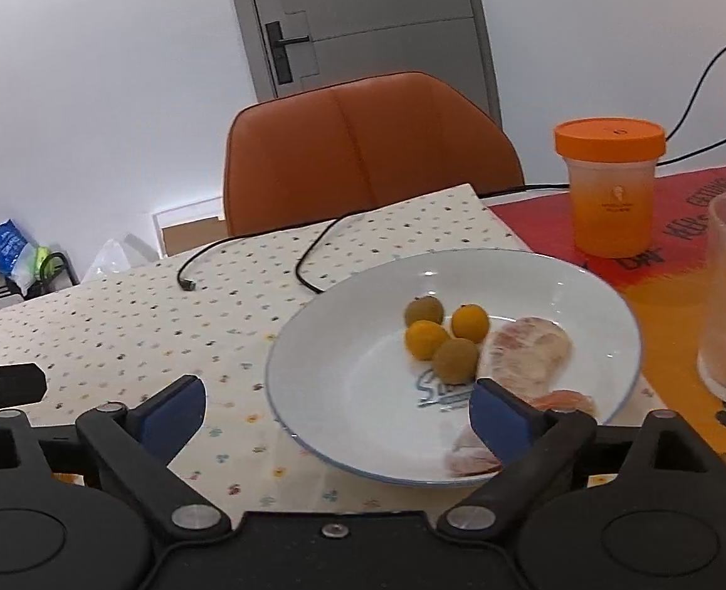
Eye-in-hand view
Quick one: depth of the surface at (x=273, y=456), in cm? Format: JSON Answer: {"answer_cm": 24.5}
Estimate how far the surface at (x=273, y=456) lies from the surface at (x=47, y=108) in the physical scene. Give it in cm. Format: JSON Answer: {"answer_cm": 190.4}
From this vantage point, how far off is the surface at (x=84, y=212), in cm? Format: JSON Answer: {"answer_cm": 167.8}
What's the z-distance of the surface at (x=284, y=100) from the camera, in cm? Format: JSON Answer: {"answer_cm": 68.2}
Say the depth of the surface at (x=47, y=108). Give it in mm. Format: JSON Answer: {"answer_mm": 1458}
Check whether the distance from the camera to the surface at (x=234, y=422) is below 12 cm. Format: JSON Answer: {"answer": false}
